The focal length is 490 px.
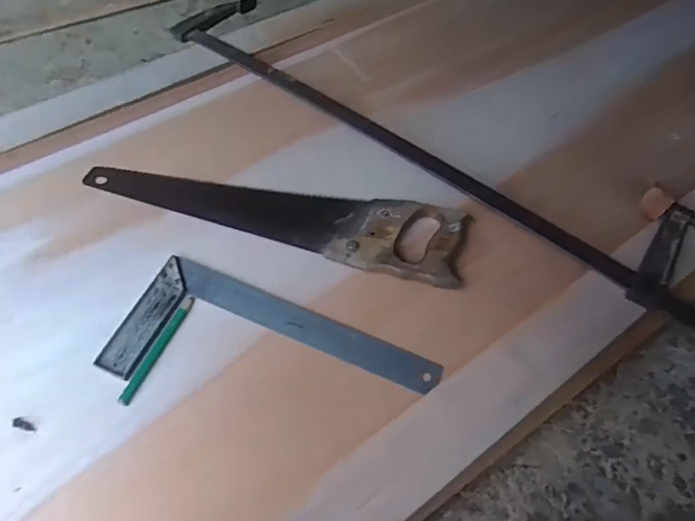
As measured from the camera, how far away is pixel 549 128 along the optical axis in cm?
75.9

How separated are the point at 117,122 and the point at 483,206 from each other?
0.530 metres

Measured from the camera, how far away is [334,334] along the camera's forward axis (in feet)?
1.881

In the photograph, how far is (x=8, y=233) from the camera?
0.620 metres

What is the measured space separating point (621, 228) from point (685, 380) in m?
0.216

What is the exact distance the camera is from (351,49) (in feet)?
2.938

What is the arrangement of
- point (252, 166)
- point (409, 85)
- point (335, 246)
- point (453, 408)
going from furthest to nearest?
1. point (409, 85)
2. point (252, 166)
3. point (335, 246)
4. point (453, 408)

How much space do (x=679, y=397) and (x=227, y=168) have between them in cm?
66.8

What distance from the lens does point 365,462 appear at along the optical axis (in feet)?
1.579

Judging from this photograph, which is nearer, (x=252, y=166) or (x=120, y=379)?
(x=120, y=379)

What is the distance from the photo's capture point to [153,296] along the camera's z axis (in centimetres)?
57.7

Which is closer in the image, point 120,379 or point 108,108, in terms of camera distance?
point 120,379

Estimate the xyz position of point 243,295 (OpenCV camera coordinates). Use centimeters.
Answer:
(-12.6, 4.2, 59.1)

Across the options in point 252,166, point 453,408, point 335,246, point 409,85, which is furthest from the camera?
point 409,85

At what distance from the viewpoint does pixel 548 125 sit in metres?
0.762

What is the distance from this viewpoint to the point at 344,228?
0.630 meters

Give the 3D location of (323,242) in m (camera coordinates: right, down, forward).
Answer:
(-0.030, -0.022, 0.615)

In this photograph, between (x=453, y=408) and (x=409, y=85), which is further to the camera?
(x=409, y=85)

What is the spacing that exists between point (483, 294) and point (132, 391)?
41.8 centimetres

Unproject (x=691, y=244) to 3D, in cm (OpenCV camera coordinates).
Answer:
(42.1, -2.0, 59.8)

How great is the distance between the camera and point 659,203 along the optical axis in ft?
1.982

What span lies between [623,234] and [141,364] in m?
0.593

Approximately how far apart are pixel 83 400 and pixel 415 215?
44.4 cm
